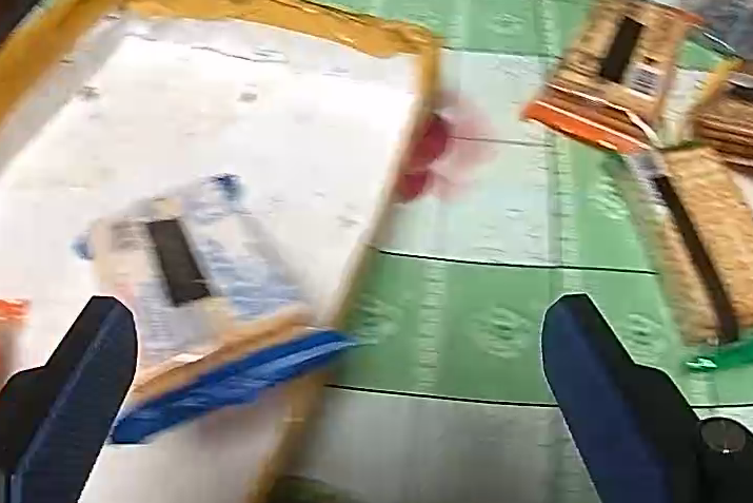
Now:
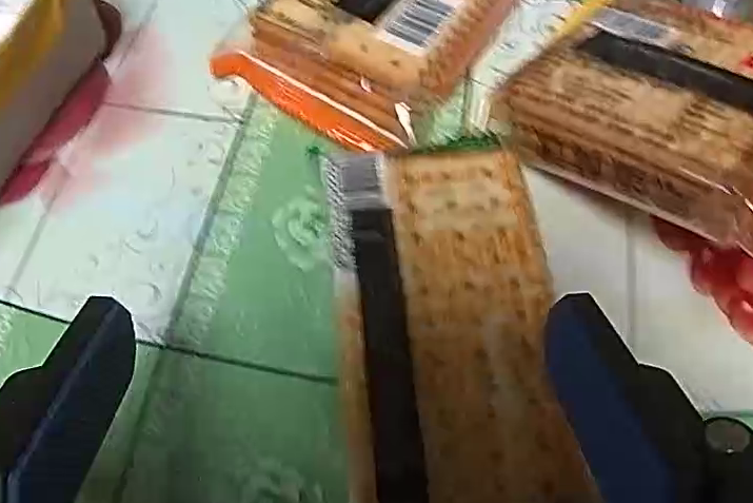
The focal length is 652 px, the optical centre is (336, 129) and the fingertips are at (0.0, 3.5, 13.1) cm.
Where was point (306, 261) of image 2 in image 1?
[616, 215]
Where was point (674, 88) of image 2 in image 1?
out of view
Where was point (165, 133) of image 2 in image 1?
[506, 153]
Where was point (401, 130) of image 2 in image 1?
[650, 140]
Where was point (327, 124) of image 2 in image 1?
[605, 141]
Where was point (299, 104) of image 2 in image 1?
[586, 132]
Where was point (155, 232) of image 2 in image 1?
[522, 208]
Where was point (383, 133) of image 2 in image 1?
[639, 143]
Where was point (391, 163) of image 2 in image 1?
[659, 155]
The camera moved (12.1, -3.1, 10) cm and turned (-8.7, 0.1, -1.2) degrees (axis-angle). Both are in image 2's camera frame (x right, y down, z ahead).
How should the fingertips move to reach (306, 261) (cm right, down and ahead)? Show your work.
Match in image 1: (616, 215)
Lens distortion: too large to triangulate
Depth ≈ 15.1 cm
Right of the camera = (x − centre x) × depth / focal length = (306 − 336) × 15.1 / 652 = -0.7 cm
Down from the camera = (y − centre y) × depth / focal length = (261 − 129) × 15.1 / 652 = 3.1 cm
From the fingertips = (right, down, depth) − fingertips = (-0.7, 3.1, 15.1) − (0.0, 3.5, 13.1) = (-0.7, -0.4, 2.0) cm
Would the fingertips close on that exact spot? no
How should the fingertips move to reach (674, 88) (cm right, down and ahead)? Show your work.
Match in image 1: out of view, so can't triangulate
Depth ≈ 13.7 cm
Right of the camera ≈ 7.9 cm
Down from the camera ≈ -1.0 cm
From the fingertips = (right, down, depth) − fingertips = (7.9, -1.0, 13.7) − (0.0, 3.5, 13.1) = (7.9, -4.5, 0.6) cm
Would the fingertips close on that exact spot? no
